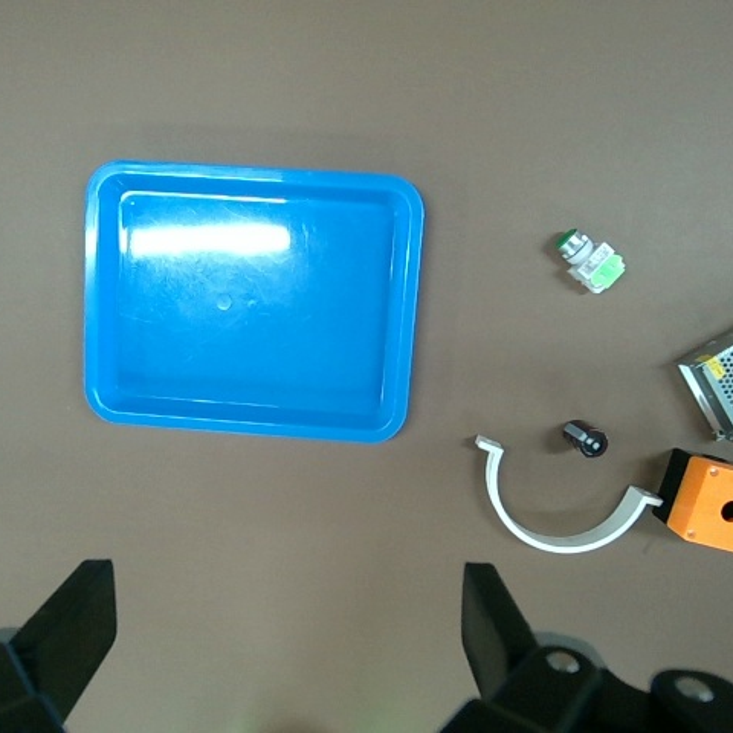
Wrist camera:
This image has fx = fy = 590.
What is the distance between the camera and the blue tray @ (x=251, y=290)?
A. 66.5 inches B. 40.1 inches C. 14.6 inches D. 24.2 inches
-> D.
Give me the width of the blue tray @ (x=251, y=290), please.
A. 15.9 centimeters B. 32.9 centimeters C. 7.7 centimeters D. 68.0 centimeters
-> B.
